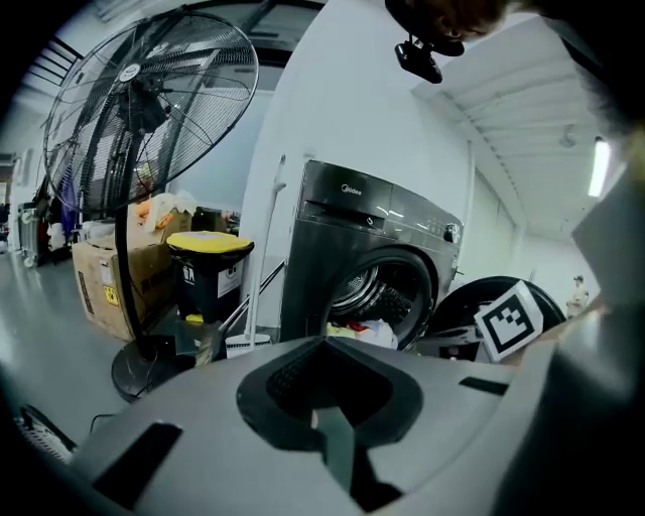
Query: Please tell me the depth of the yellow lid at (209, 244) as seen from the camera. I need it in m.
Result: 0.610 m from the camera.
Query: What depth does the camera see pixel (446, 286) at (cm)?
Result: 44.6 cm from the camera.
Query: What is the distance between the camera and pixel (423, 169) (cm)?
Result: 109.5 cm, roughly.
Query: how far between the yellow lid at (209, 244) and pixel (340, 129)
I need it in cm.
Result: Around 111.8 cm, point to point.
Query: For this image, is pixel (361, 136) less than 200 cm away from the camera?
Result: Yes.
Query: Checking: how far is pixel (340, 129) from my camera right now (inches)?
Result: Close to 34.9 in.
